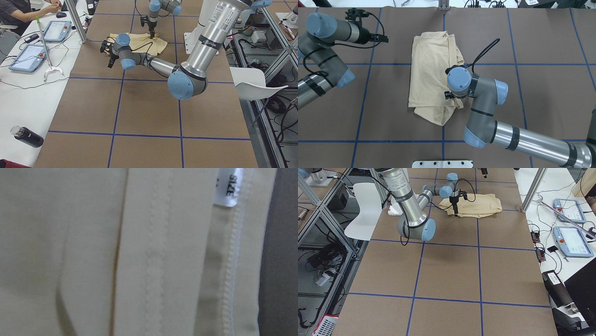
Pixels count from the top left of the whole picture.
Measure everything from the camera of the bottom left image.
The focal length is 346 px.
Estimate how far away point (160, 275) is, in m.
0.14
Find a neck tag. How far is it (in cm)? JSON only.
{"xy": [227, 184], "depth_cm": 15.5}
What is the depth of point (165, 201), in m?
0.14
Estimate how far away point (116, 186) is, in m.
0.14
